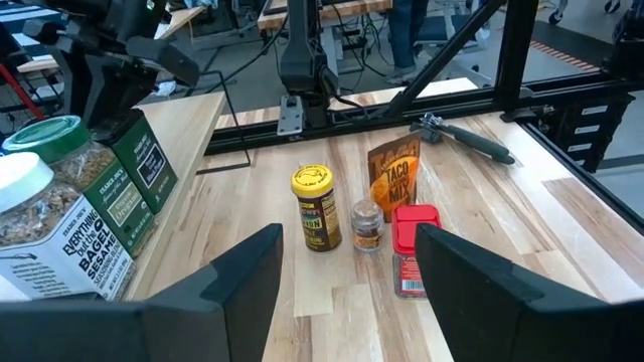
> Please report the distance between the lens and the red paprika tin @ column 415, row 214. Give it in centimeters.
33.9 centimetres.
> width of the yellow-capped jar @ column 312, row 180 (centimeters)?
Best guess: 4.1 centimetres.
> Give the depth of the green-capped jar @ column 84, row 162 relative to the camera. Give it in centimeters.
Approximately 21.5 centimetres.
